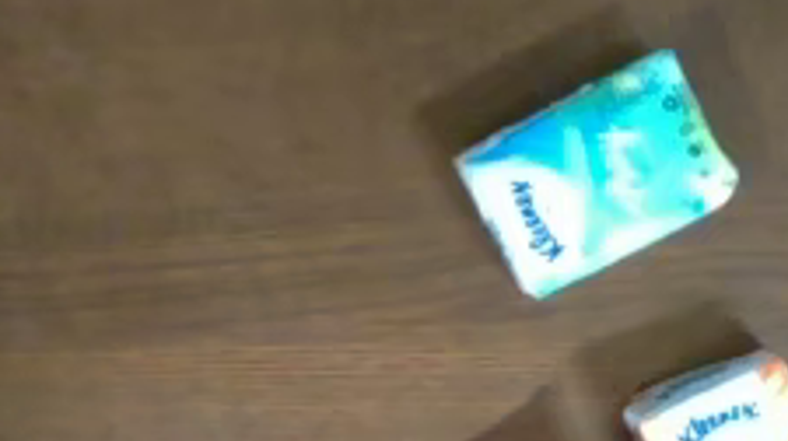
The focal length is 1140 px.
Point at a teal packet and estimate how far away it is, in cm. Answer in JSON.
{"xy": [593, 176], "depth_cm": 35.8}
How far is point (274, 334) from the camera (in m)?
0.40
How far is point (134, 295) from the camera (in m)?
0.40
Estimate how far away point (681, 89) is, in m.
0.36
